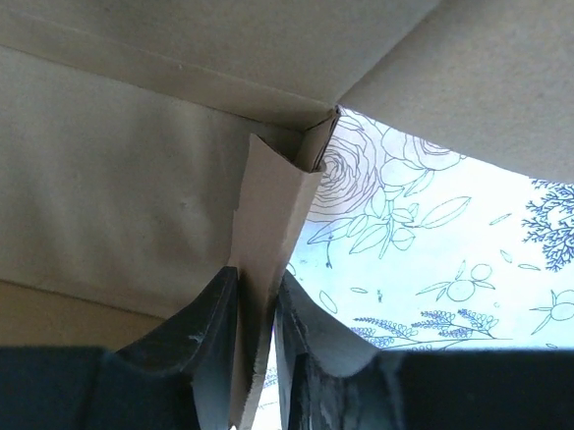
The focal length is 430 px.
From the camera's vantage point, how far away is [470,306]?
185 millimetres

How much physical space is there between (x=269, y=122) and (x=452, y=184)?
0.073 metres

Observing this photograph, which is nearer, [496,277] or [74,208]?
[74,208]

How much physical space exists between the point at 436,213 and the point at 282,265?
0.076 metres

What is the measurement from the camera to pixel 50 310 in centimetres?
16.9

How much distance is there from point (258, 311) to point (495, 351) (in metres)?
0.101

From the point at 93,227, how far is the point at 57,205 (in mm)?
16

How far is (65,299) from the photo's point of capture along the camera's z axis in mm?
173

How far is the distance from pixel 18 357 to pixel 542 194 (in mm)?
183

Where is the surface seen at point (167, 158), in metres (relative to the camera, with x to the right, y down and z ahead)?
(-0.044, -0.021, 0.154)

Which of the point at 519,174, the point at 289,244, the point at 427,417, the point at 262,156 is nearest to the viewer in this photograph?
the point at 427,417

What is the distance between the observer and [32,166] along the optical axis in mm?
152

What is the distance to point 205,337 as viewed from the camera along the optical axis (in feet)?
0.279

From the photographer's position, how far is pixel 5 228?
0.526 feet

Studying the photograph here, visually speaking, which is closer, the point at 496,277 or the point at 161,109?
the point at 161,109

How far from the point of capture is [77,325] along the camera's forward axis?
168 mm

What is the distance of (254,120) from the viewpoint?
5.97 inches

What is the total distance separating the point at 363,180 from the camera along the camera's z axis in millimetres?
162

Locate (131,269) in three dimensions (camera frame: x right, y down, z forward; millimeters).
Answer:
(-64, 22, 170)

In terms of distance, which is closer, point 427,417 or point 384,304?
point 427,417

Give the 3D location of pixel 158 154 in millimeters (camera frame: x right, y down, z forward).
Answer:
(-47, -22, 154)

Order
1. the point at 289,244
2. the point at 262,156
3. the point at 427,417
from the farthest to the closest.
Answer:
the point at 262,156, the point at 289,244, the point at 427,417

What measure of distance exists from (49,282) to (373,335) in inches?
5.51
